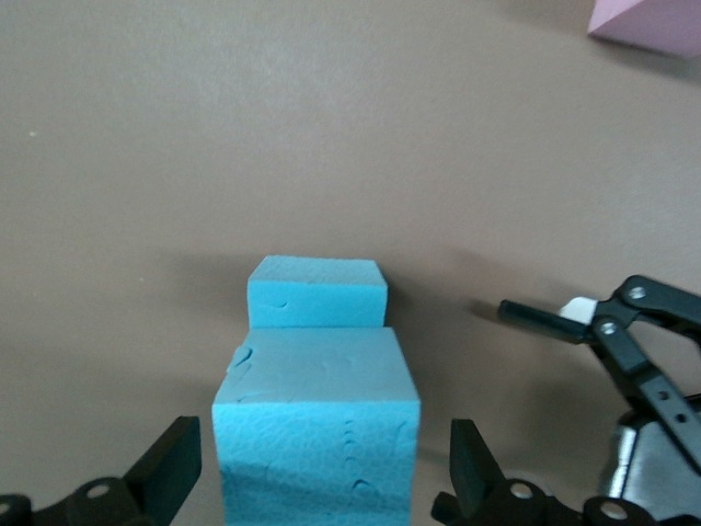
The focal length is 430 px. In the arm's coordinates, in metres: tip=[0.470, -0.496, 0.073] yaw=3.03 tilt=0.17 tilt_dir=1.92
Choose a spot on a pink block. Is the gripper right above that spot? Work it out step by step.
Pink block: at (665, 26)
Spot straight below the gripper: (327, 428)
Gap right in the picture ≈ 0.165 m
Gap up in the picture ≈ 0.159 m
Picture right, in the arm's axes = (cos(yaw), sin(yaw)) = (cos(3.03), sin(3.03)) = (-0.994, 0.111)
Picture up, in the arm's axes = (-sin(yaw), cos(yaw)) = (-0.111, -0.994)
Move = gap right · picture right + gap up · picture up = 0.165 · (-0.994, 0.111) + 0.159 · (-0.111, -0.994) = (-0.182, -0.140) m
New position = tip + move = (0.470, -0.496) + (-0.182, -0.140) = (0.288, -0.636) m
Length of the move = √((-0.182)² + (-0.140)²) = 0.230 m
Lined up (within 0.02 m)? 0.230 ≥ 0.02, so no
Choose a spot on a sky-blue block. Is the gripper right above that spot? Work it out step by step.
Sky-blue block: at (296, 290)
Spot straight below the gripper: (327, 428)
Gap right in the picture ≈ -0.010 m
Gap up in the picture ≈ 0.048 m
Picture right, in the arm's axes = (cos(yaw), sin(yaw)) = (cos(3.03), sin(3.03)) = (-0.994, 0.111)
Picture up, in the arm's axes = (-sin(yaw), cos(yaw)) = (-0.111, -0.994)
Move = gap right · picture right + gap up · picture up = -0.010 · (-0.994, 0.111) + 0.048 · (-0.111, -0.994) = (0.005, -0.049) m
New position = tip + move = (0.470, -0.496) + (0.005, -0.049) = (0.475, -0.545) m
Length of the move = √(0.005² + (-0.049)²) = 0.049 m
Lined up (within 0.02 m)? 0.049 ≥ 0.02, so no
